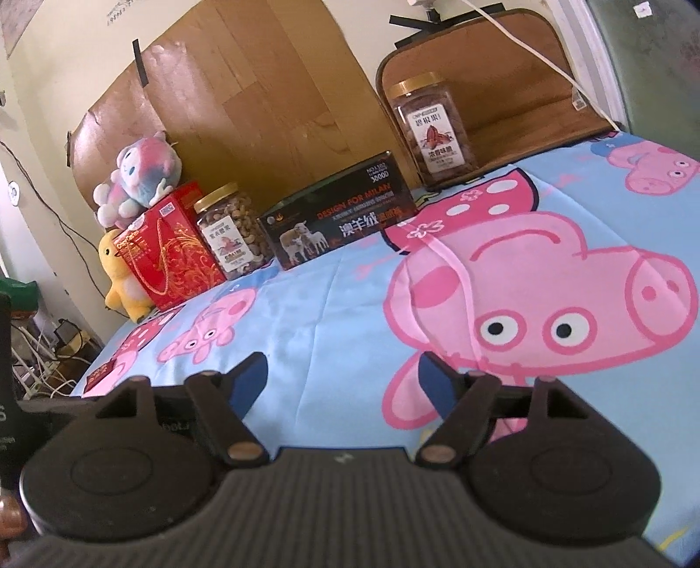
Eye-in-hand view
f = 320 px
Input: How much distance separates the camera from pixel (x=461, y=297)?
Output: 22.0 centimetres
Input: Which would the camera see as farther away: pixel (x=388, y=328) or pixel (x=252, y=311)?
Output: Pixel (x=252, y=311)
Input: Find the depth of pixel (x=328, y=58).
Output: 48.2 centimetres
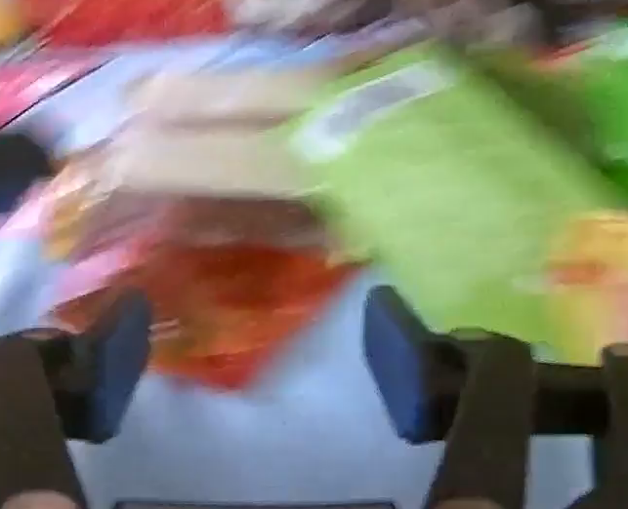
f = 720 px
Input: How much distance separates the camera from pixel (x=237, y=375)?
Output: 21.4 centimetres
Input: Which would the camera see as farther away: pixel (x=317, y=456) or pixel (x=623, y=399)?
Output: Pixel (x=317, y=456)
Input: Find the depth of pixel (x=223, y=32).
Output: 47.5 centimetres
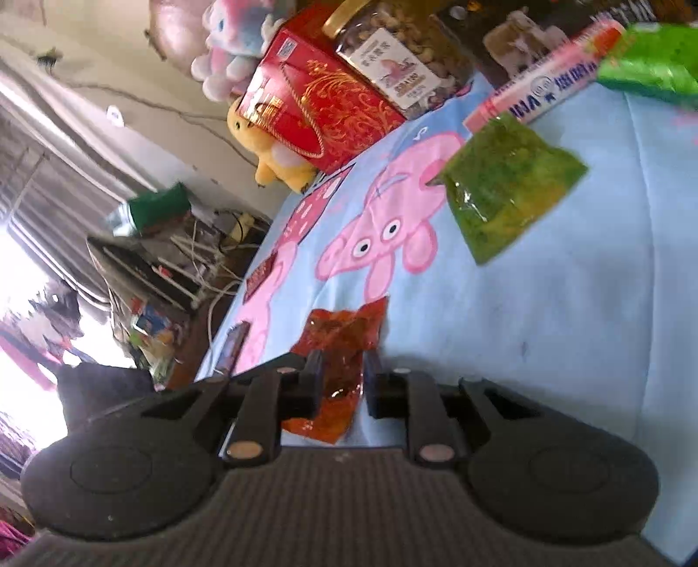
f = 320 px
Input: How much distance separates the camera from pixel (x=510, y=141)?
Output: 14.4 centimetres
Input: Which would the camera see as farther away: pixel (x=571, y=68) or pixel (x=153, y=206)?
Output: Pixel (x=153, y=206)
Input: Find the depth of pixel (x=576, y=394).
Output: 7.5 centimetres
